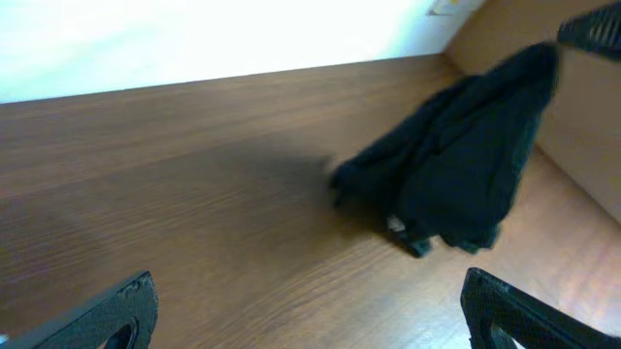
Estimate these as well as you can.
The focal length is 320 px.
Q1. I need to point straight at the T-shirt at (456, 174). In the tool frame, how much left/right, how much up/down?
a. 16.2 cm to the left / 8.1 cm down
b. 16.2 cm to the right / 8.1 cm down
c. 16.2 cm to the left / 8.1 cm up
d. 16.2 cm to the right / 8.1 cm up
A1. b. 16.2 cm to the right / 8.1 cm down

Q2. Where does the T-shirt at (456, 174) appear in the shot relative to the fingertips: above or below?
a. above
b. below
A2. a. above

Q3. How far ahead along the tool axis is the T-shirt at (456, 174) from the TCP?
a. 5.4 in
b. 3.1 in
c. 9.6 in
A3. c. 9.6 in

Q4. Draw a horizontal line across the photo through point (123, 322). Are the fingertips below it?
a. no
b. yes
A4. a. no

